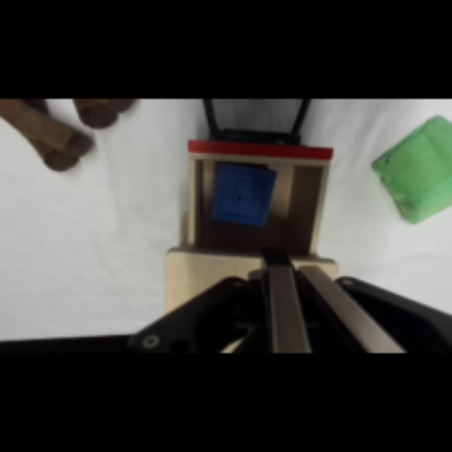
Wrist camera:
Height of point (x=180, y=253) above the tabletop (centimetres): 10.8
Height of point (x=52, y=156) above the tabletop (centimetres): 2.5
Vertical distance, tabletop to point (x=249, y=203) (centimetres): 6.2
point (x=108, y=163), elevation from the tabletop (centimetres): 0.0
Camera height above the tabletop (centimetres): 29.2
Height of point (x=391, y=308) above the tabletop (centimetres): 21.7
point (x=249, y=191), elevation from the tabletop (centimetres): 6.1
